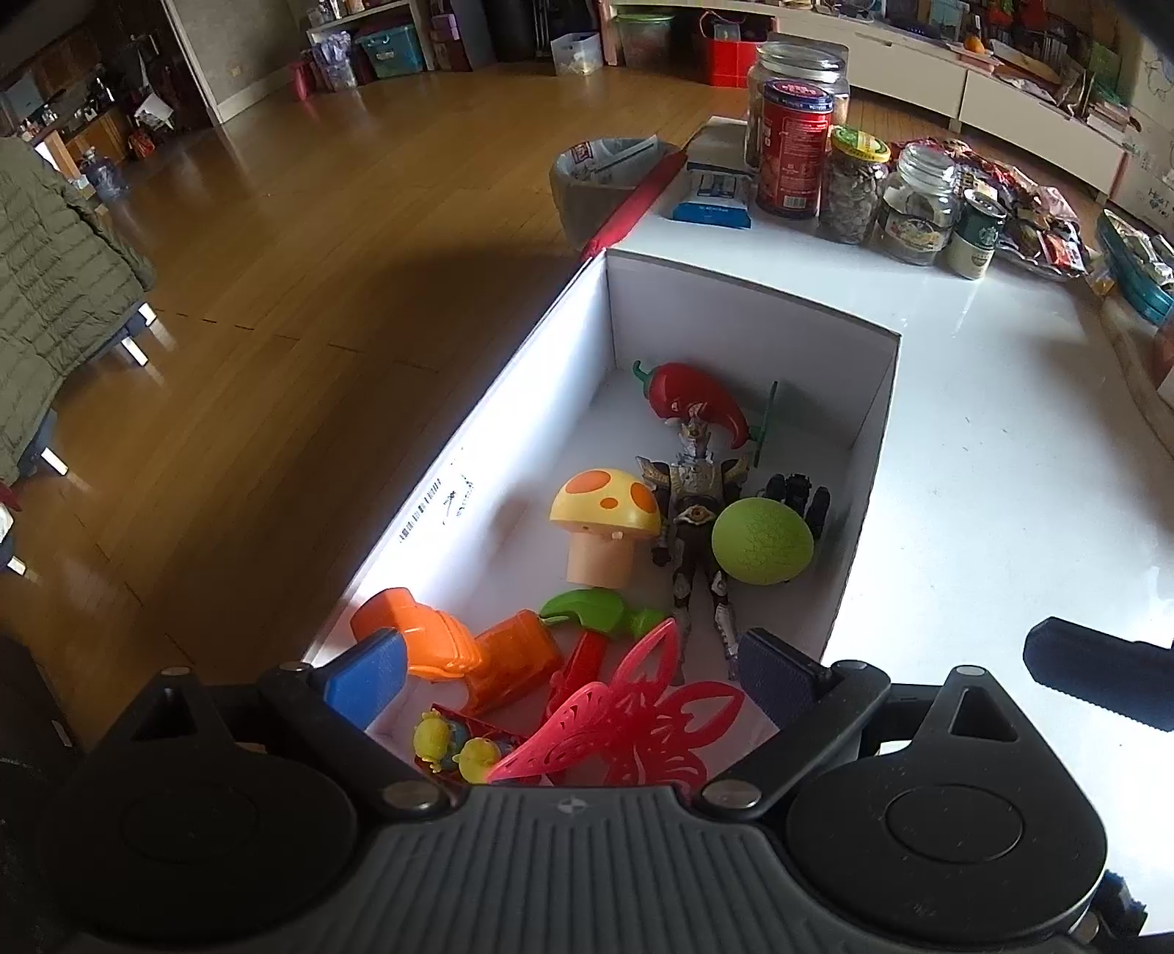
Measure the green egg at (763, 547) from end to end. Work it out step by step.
Physical size ≈ 4.8 cm
Endpoints: (763, 497), (763, 585)
Size in the image = 585 − 497 = 88 px
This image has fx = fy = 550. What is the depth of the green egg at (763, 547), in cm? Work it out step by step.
Depth = focal length × physical size ÷ size in the image = 550 × 4.8 ÷ 88 = 30.0 cm
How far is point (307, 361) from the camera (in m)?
0.95
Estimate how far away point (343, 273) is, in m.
1.10
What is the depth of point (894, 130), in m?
1.27
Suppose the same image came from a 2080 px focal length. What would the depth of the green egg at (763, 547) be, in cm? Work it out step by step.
Depth = focal length × physical size ÷ size in the image = 2080 × 4.8 ÷ 88 = 113.5 cm
